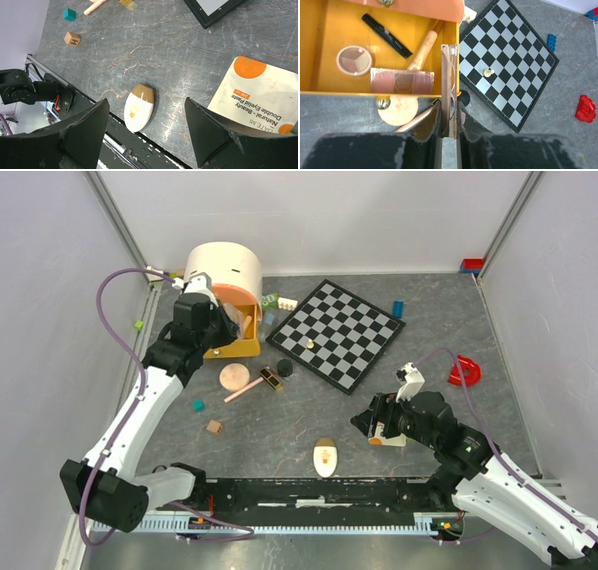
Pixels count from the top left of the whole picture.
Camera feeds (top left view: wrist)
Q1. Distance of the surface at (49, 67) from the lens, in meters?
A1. 0.549

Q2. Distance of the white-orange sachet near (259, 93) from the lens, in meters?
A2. 0.209

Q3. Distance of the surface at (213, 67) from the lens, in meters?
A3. 0.247

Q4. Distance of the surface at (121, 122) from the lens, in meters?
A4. 0.348

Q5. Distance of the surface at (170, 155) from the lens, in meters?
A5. 0.279

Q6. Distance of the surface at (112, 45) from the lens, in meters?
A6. 0.378

